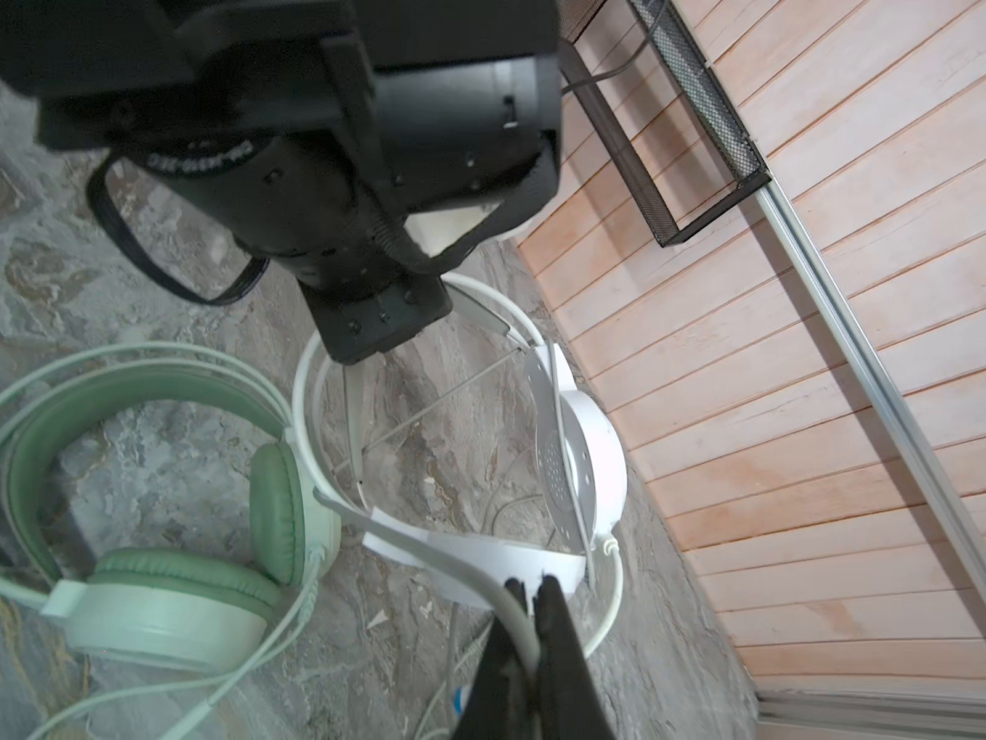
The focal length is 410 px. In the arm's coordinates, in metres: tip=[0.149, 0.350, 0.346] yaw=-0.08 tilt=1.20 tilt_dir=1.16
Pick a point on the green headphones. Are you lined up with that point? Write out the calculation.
Green headphones: at (171, 602)
Spot straight below the gripper: (267, 645)
Offset right in the picture ≈ -0.051 m
Offset up in the picture ≈ 0.018 m
Picture right, in the arm's axes = (cos(yaw), sin(yaw)) = (cos(-0.08), sin(-0.08)) = (0.997, -0.080)
Picture up, in the arm's axes = (-sin(yaw), cos(yaw)) = (0.080, 0.997)
Move = offset right * picture right + offset up * picture up = -0.051 * (0.997, -0.080) + 0.018 * (0.080, 0.997) = (-0.049, 0.022) m
Goal = tip + move = (0.149, 0.350) + (-0.049, 0.022) = (0.100, 0.372) m
Length of the move = sqrt((-0.049)^2 + 0.022^2) = 0.054 m
Lined up (within 0.02 m)? 0.054 >= 0.02, so no
